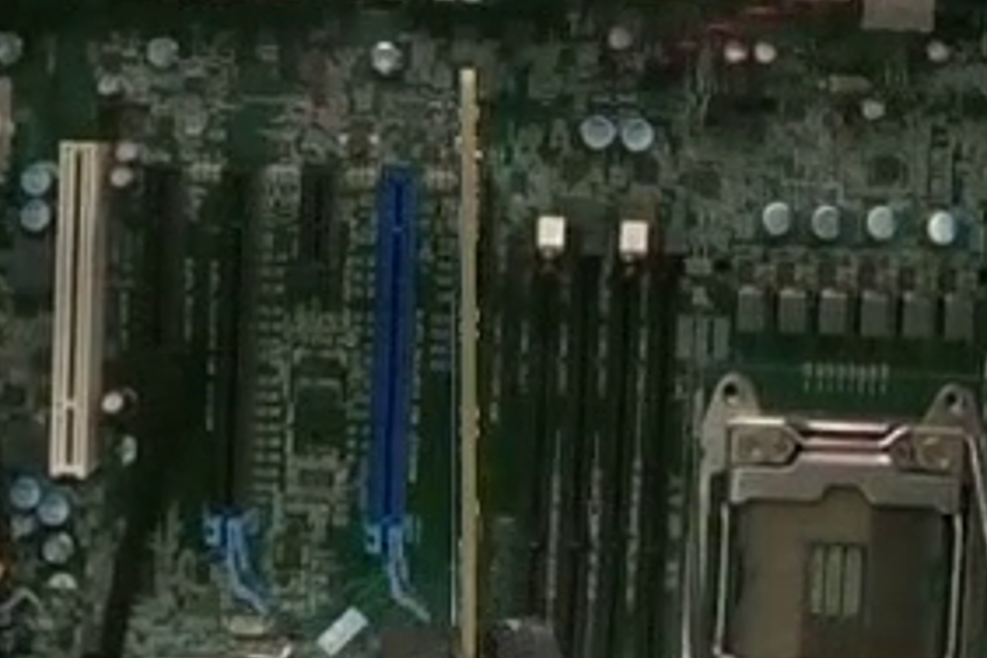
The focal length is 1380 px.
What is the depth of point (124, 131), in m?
0.363
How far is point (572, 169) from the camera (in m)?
0.356
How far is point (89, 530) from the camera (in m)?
0.367
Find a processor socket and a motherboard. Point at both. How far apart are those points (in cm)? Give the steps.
Processor socket: pixel (834, 575), depth ~ 35.2 cm
Motherboard: pixel (624, 306), depth ~ 35.4 cm
Gap in the image plane ~ 8.7 cm
Depth gap = 35.4 - 35.2 = 0.2 cm
Distance = sqrt(gap in the image plane**2 + depth gap**2) = sqrt(8.7**2 + 0.2**2) = 8.7 cm
